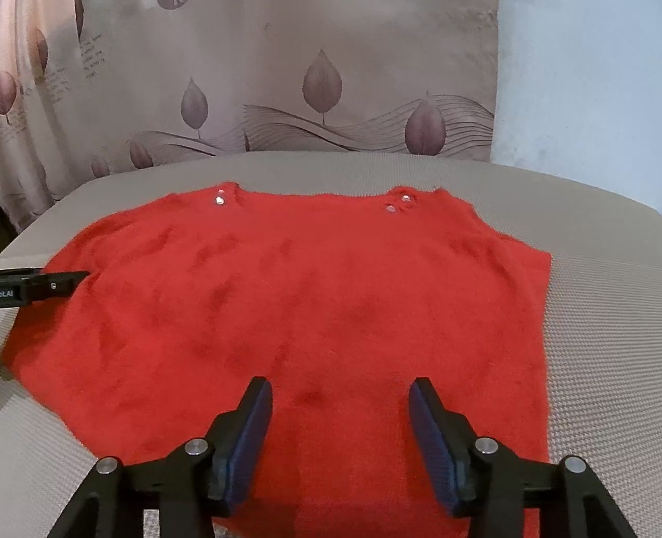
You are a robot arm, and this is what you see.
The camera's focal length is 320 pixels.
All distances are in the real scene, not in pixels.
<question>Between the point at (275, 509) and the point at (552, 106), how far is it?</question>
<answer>Best guess: 50.8 cm.</answer>
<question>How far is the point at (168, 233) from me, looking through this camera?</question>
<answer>The depth is 24.5 cm.</answer>
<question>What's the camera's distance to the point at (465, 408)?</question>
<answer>12.2 cm from the camera.</answer>
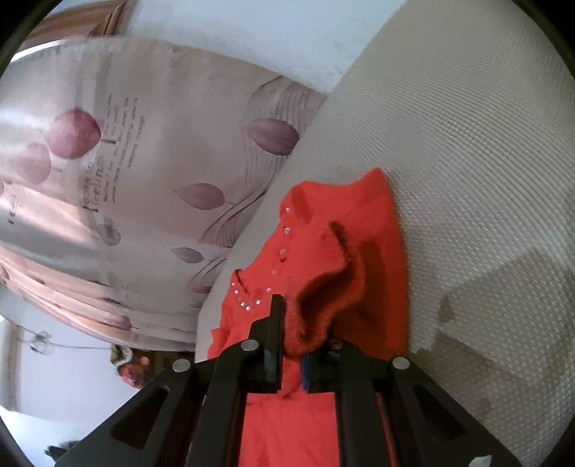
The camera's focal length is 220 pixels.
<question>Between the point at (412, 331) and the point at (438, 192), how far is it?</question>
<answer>Best guess: 8.0 cm.</answer>
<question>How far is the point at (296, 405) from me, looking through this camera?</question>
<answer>The depth is 15.1 cm.</answer>
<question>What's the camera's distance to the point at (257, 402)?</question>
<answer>21.4 cm from the camera.</answer>
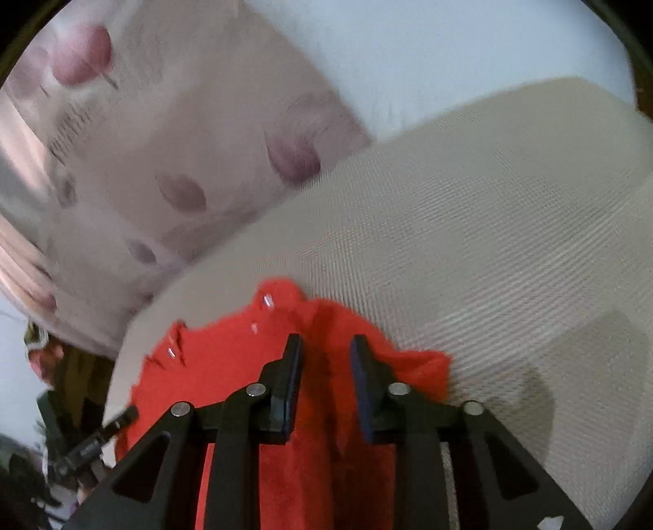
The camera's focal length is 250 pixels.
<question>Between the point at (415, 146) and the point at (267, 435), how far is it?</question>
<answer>Best guess: 25.9 cm.</answer>
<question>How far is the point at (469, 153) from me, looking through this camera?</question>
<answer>The depth is 17.0 cm.</answer>
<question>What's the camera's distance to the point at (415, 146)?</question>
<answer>21.7 cm from the camera.</answer>
